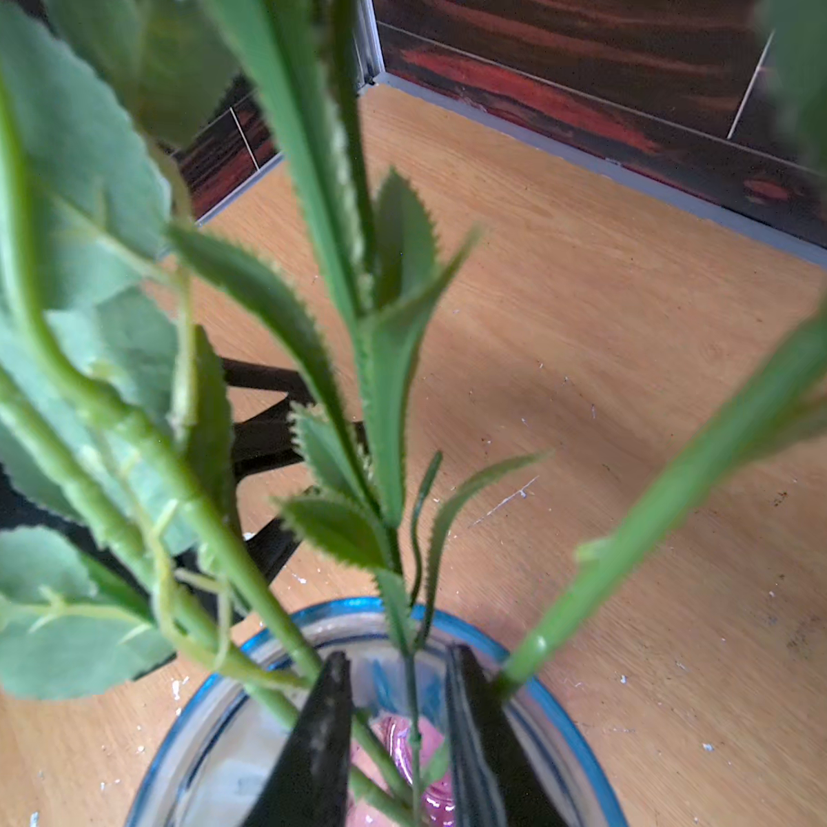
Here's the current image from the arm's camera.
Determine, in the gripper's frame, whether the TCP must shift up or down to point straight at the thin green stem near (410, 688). Down.
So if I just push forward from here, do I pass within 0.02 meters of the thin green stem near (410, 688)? Nope.
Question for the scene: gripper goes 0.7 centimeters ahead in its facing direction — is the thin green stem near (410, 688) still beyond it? Yep.
